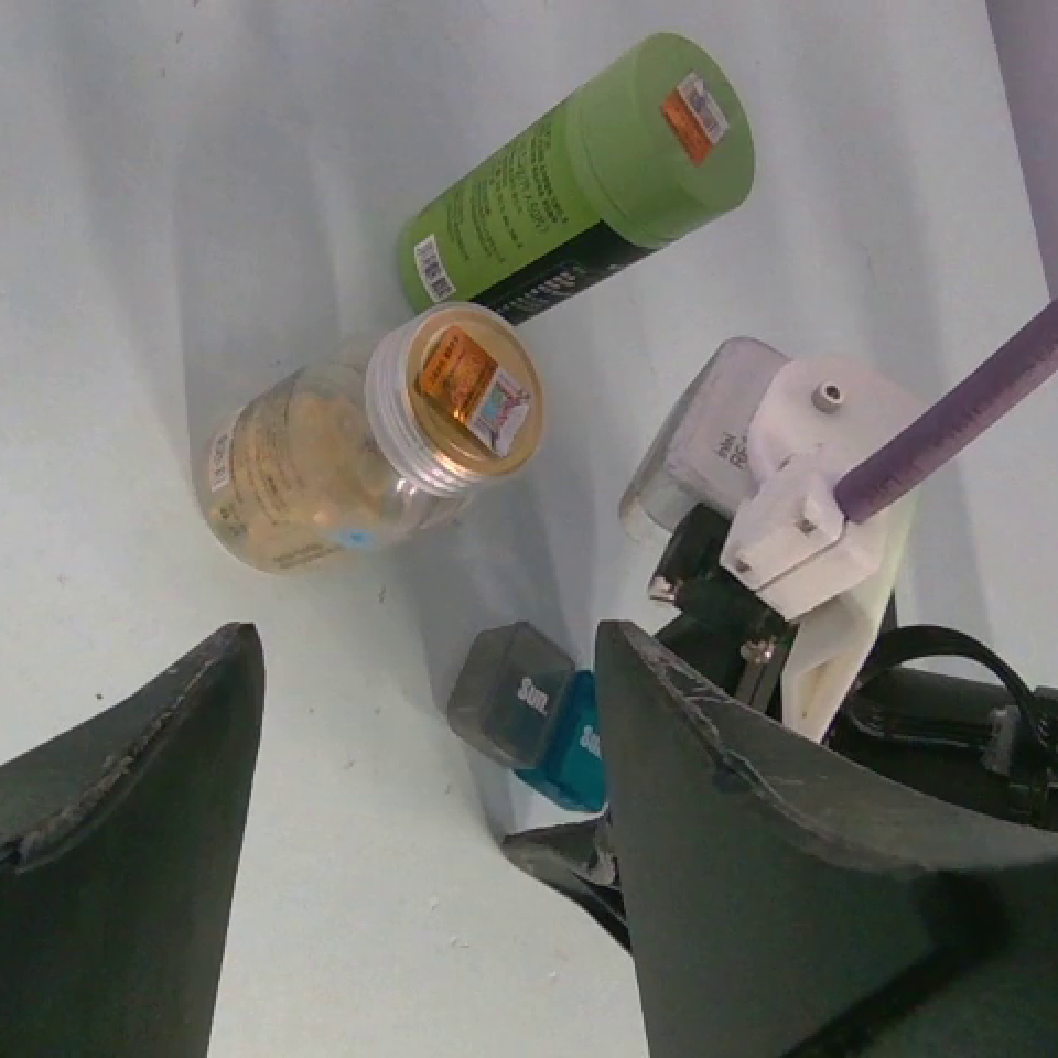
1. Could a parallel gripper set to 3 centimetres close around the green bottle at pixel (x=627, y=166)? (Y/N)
N.
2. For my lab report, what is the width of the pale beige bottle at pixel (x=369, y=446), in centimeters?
About 4.2 centimetres.
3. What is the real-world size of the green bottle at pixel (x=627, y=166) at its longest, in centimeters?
About 11.2 centimetres.
